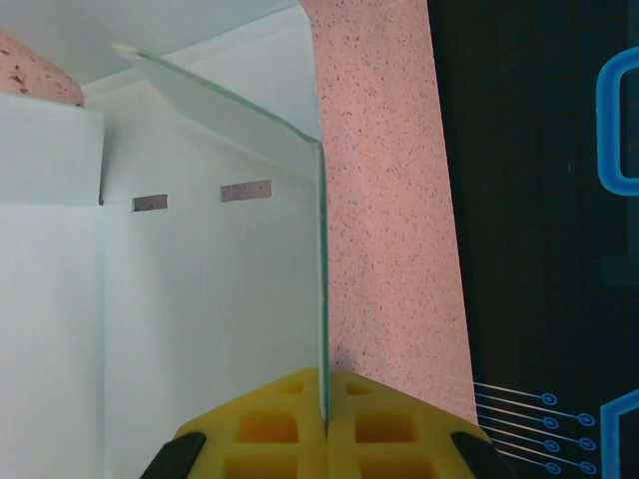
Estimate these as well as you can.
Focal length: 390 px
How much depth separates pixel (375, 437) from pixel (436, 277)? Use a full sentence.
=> The depth offset of pixel (436, 277) relative to pixel (375, 437) is 35.8 cm.
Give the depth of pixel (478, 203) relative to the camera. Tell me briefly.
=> The camera depth at pixel (478, 203) is 46.8 cm.
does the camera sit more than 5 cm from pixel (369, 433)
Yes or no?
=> Yes
